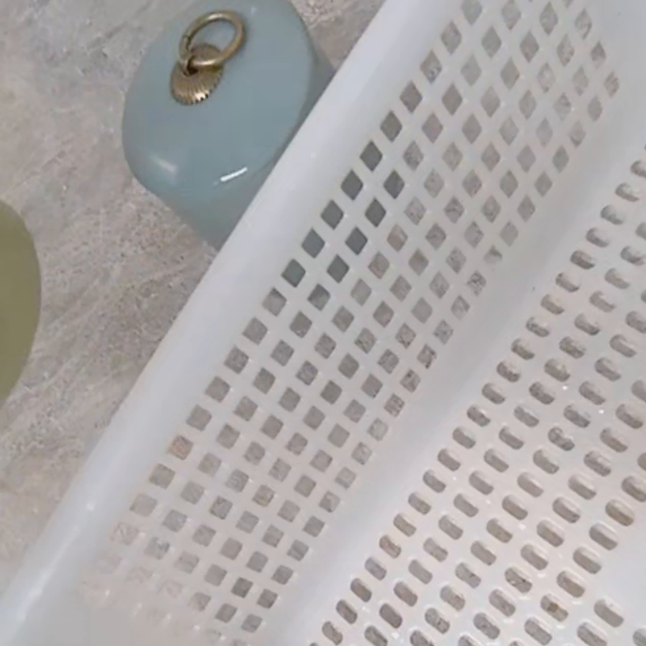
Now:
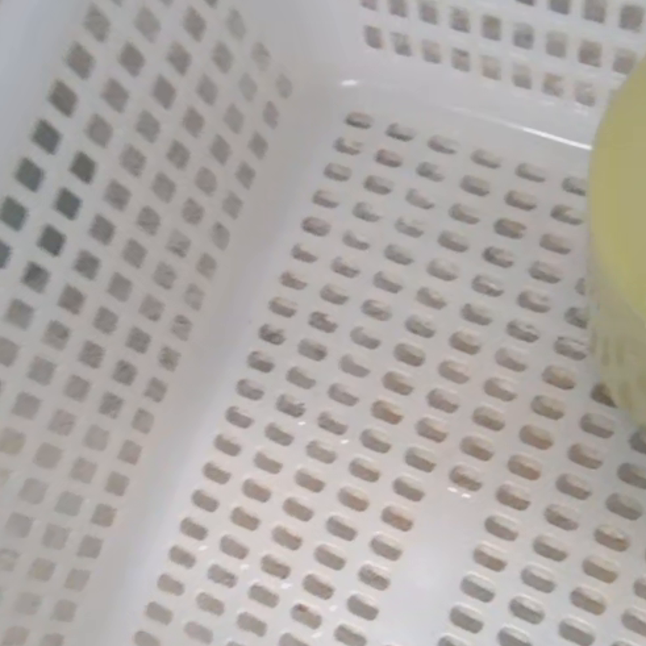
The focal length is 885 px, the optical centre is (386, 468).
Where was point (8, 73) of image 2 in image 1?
[372, 107]
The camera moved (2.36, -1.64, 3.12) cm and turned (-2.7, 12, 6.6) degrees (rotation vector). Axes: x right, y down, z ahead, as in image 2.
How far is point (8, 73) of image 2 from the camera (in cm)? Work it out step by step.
In image 1: (372, 107)
Lens distortion: small, but non-square pixels can throw off triangulation
Depth by eye ≈ 22.2 cm
